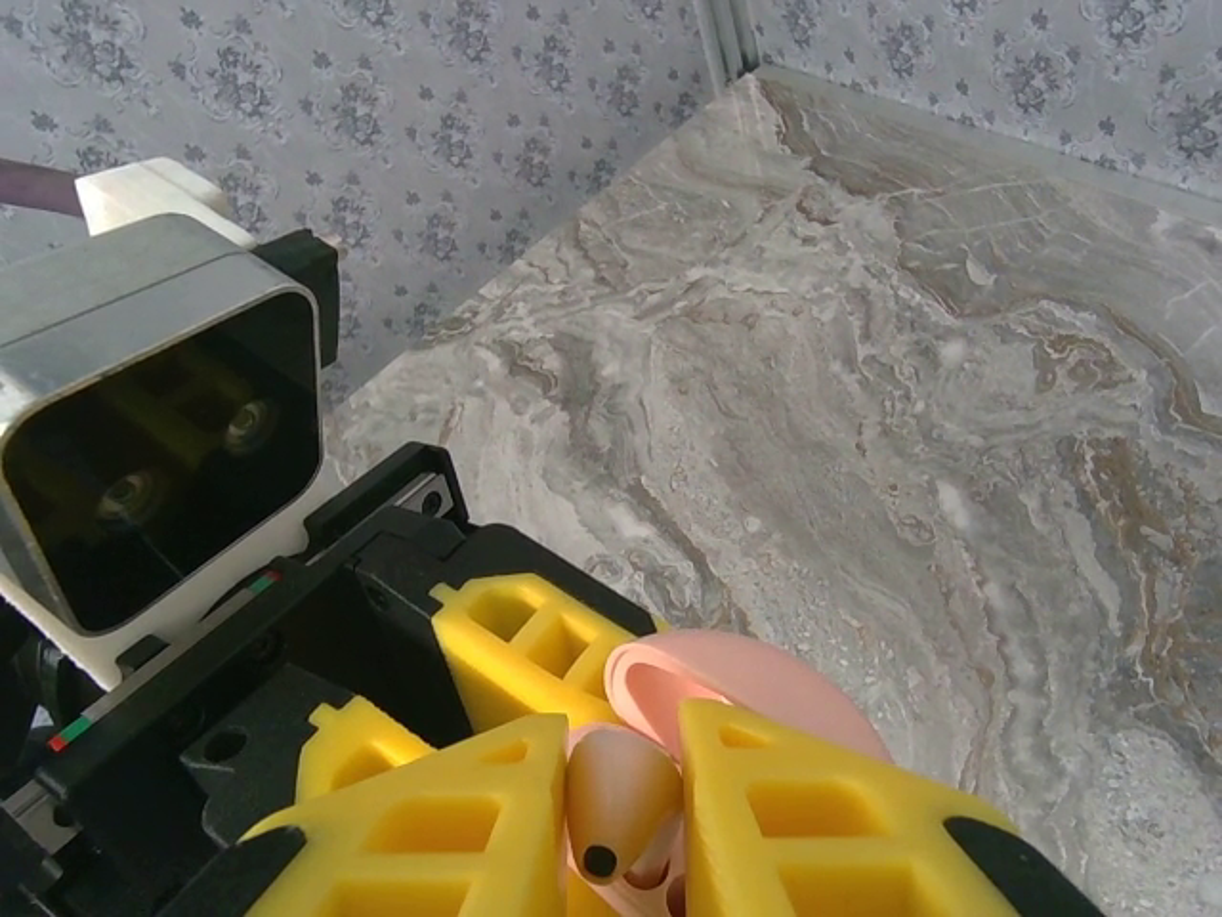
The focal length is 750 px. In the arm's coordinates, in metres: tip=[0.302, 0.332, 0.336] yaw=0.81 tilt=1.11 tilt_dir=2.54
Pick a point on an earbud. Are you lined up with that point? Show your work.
Earbud: at (621, 812)
Spot straight below the gripper: (622, 741)
Gap right in the picture ≈ 0.001 m
Gap up in the picture ≈ -0.010 m
Picture right, in the arm's axes = (cos(yaw), sin(yaw)) = (cos(0.81), sin(0.81)) = (0.689, 0.724)
Picture up, in the arm's axes = (-sin(yaw), cos(yaw)) = (-0.724, 0.689)
Move = gap right × picture right + gap up × picture up = 0.001 × (0.689, 0.724) + (-0.010) × (-0.724, 0.689) = (0.008, -0.006) m
Goal = tip + move = (0.302, 0.332) + (0.008, -0.006) = (0.310, 0.326) m
Distance to move = √(0.008² + (-0.006)²) = 0.010 m
Lined up (within 0.02 m)? 0.010 < 0.02, so yes
